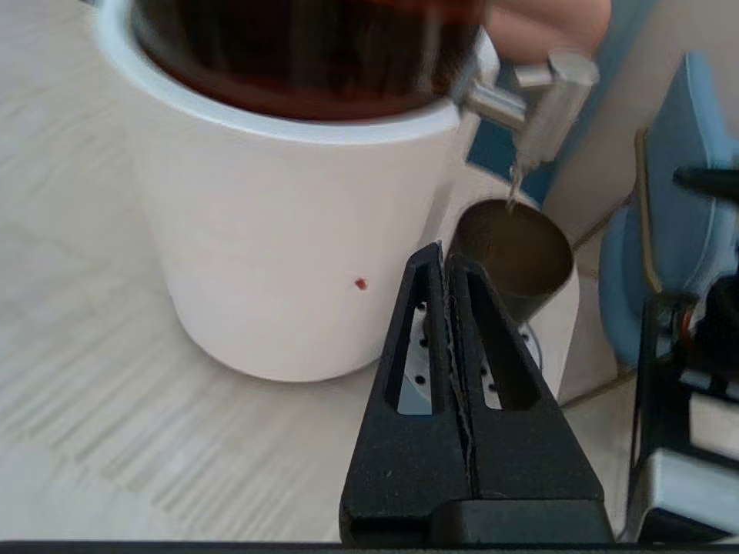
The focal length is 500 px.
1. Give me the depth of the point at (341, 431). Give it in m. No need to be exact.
Maybe 0.40 metres.
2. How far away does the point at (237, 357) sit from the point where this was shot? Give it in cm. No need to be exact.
38 centimetres from the camera.
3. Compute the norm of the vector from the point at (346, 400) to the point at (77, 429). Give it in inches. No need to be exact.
Roughly 8 inches.
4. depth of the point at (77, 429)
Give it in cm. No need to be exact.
Roughly 38 centimetres from the viewpoint.
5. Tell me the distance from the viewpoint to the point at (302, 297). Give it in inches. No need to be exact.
The depth is 12 inches.
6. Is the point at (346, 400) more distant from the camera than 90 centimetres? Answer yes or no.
No
